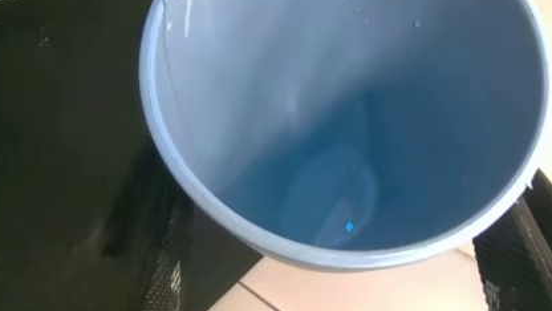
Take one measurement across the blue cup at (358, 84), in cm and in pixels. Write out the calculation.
Real size ≈ 7.5 cm
Opposite edges: (141, 84), (548, 84)
Apparent size = 548 - 141 = 407 px
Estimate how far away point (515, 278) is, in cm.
8.2
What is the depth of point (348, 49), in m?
0.12
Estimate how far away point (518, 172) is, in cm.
7.5
